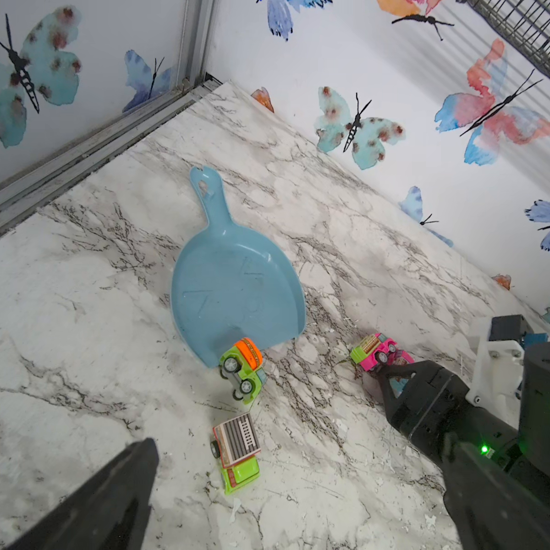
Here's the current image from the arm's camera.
[request] The blue dustpan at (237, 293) on the left side of the tool?
[reply] Yes
[request] By how much should the gripper move forward to bring its tips level with the blue dustpan? Reply in plain English.
[reply] Still 9.0 inches.
